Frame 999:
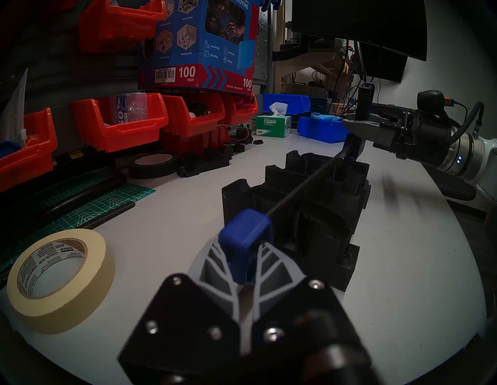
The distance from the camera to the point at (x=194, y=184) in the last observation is 33.7 cm.
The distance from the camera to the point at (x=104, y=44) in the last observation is 24.1 cm.
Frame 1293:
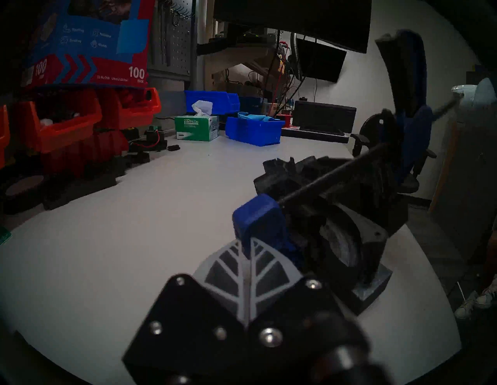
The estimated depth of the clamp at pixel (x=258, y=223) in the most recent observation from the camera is 11.8 cm.
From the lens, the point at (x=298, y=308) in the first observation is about 6.4 cm away.
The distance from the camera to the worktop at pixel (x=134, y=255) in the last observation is 16.1 cm.
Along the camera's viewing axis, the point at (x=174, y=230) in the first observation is 22.0 cm out.
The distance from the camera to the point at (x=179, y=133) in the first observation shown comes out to 34.4 cm.
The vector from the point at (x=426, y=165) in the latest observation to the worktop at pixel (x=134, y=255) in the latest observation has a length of 306.9 cm.
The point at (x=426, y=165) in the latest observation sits 205.7 cm from the camera.
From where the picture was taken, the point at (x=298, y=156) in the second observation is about 50.3 cm away.
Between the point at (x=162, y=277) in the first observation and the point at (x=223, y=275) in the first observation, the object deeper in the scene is the point at (x=162, y=277) in the first observation.
